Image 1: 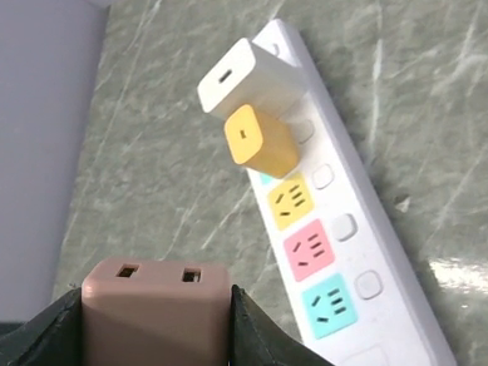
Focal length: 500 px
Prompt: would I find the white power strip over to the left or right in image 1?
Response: right

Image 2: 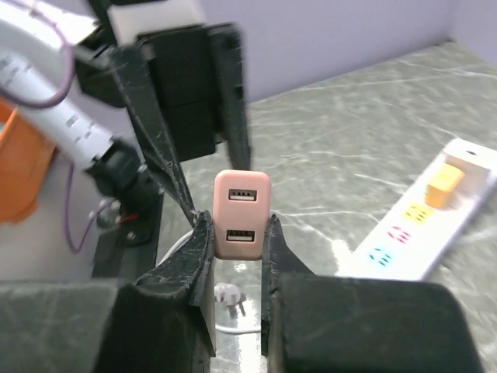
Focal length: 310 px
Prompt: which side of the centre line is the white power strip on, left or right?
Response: right

